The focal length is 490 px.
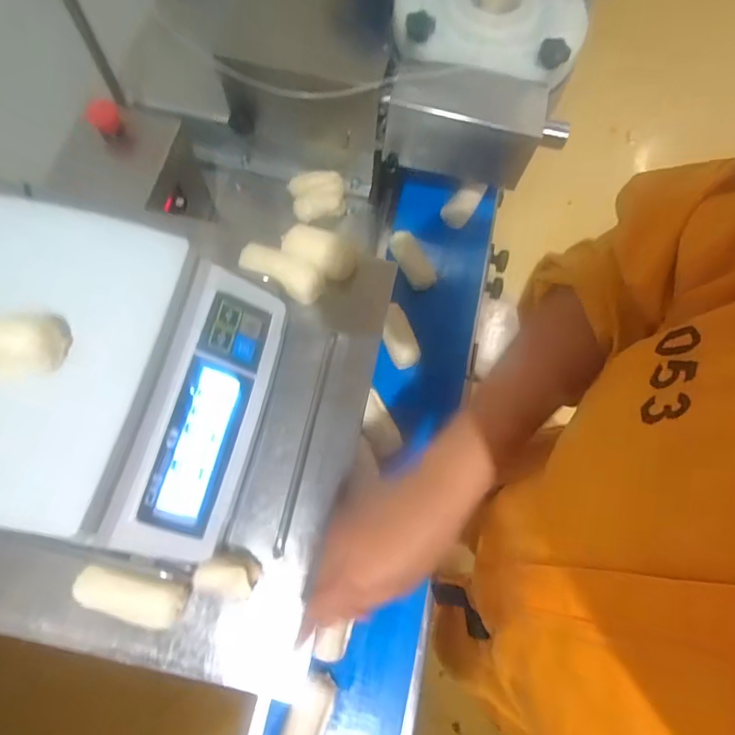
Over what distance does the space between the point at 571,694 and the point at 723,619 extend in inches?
2.93

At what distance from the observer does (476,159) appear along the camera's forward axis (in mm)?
674

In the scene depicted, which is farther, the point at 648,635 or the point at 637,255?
the point at 637,255

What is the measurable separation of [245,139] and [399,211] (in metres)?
0.275

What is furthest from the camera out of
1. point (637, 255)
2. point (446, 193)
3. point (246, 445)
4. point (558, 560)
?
point (446, 193)

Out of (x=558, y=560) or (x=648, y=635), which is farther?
(x=558, y=560)

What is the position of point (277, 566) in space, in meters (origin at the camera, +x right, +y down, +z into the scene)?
(-0.080, 0.175, 0.432)

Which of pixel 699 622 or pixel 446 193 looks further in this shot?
pixel 446 193

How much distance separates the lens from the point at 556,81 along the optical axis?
2.120 feet

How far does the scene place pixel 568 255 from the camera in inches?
14.49

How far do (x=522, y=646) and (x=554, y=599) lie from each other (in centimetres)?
3.6

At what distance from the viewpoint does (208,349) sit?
1.342ft

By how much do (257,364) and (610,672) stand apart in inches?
13.12

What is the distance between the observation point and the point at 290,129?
74.6 cm

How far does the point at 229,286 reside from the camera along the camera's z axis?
1.411 feet

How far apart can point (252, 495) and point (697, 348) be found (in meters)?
0.356

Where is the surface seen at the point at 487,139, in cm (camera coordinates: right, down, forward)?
(15.6, -29.8, 64.0)

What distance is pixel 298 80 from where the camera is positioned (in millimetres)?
643

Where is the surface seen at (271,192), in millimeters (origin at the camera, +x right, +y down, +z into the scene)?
(-166, -303, 845)

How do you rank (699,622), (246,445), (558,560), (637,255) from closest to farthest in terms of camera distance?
(699,622) < (558,560) < (637,255) < (246,445)

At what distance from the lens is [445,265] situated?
0.869m

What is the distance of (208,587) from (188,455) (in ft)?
0.363

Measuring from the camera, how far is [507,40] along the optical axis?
25.54 inches
